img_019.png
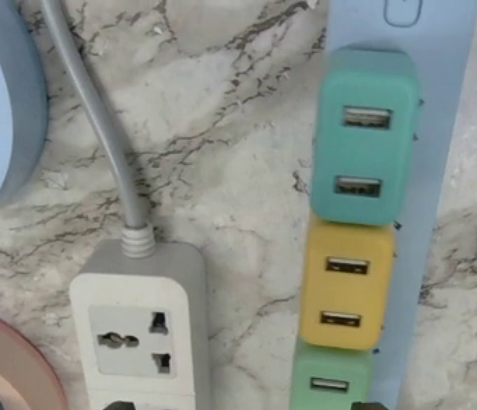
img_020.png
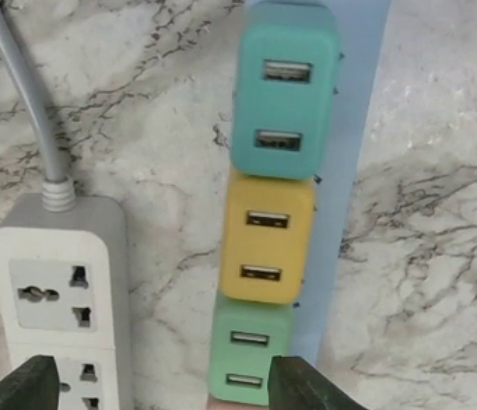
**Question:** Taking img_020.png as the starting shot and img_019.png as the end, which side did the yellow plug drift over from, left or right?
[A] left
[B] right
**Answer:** A

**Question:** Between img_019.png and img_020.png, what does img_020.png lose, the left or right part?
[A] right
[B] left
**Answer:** B

